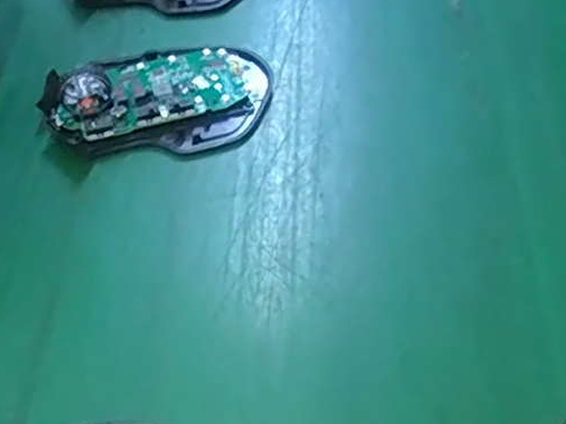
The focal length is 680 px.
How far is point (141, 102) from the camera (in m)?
0.34
